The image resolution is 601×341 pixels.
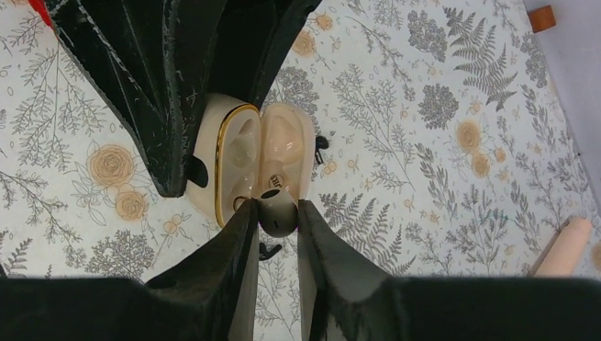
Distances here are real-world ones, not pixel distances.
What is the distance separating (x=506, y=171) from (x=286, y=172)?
0.480 metres

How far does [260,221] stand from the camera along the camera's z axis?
14.3 centimetres

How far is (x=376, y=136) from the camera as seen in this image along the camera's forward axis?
472 millimetres

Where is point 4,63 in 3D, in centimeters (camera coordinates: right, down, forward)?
(-26.2, -9.4, 33.2)

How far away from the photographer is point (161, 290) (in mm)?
67

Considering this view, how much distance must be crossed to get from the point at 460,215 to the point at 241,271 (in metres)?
0.476

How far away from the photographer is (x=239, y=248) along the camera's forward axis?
0.314 ft

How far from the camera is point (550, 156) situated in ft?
1.897

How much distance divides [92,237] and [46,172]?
7.1 cm

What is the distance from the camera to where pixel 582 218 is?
1.883 feet

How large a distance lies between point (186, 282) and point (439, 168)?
473 millimetres

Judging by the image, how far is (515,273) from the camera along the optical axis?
0.544m

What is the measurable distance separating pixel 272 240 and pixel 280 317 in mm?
81

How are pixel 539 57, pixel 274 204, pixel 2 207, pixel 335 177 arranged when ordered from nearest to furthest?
1. pixel 274 204
2. pixel 2 207
3. pixel 335 177
4. pixel 539 57

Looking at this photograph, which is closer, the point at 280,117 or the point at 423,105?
the point at 280,117

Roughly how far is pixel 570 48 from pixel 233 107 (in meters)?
0.611

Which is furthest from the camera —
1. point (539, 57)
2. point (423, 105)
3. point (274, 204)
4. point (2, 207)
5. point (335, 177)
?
point (539, 57)

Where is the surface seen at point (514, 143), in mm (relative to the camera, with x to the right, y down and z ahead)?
(291, -37, 553)

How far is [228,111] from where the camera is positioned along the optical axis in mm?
136

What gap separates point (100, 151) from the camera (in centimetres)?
35.9

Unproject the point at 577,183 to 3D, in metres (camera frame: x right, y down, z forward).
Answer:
(0.404, 0.018, 0.597)

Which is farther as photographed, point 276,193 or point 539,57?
point 539,57
